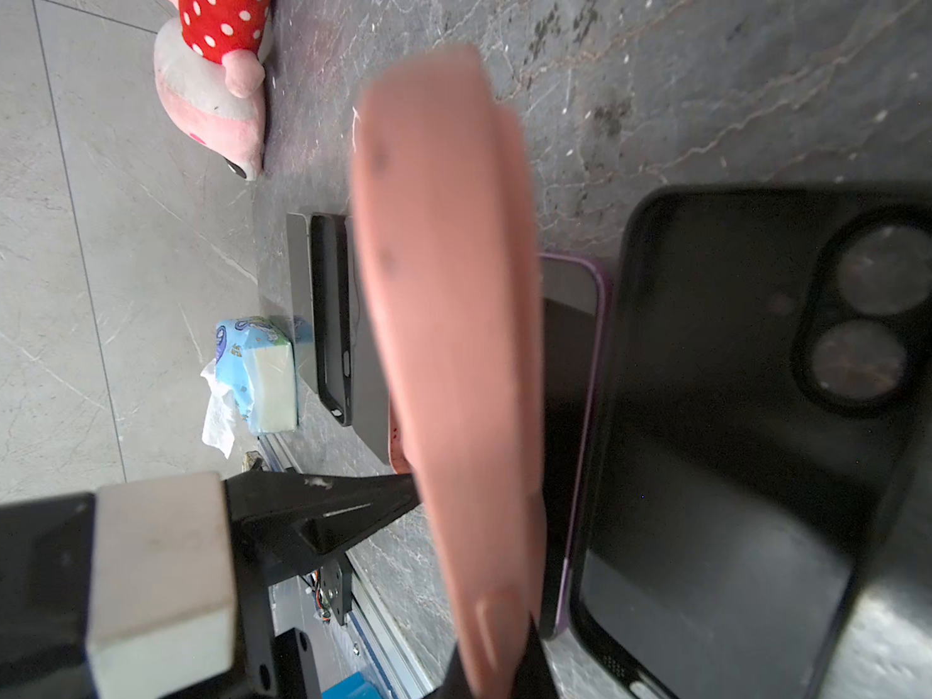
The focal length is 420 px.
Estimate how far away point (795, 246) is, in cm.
9.9
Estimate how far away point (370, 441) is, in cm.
31.5
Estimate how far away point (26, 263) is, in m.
0.502
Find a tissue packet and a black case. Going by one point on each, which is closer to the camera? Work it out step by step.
Tissue packet: at (253, 357), depth ≈ 45.2 cm
Black case: at (740, 428), depth ≈ 11.3 cm
Depths: 11.3 < 45.2
Answer: black case
